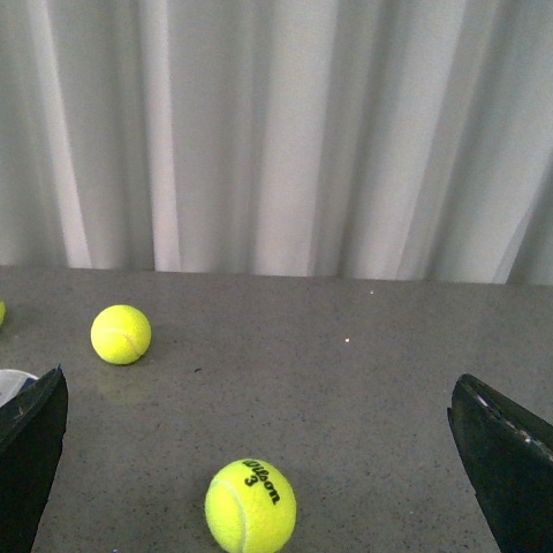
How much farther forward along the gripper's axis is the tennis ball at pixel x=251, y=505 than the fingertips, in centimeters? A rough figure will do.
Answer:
12 centimeters ahead.
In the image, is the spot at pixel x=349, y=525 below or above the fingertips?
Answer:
The spot at pixel x=349, y=525 appears below the fingertips in the image.
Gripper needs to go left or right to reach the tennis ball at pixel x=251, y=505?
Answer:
Hmm, right.
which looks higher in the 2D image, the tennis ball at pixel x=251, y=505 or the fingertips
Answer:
In the 2D image, the fingertips appear higher than the tennis ball at pixel x=251, y=505.
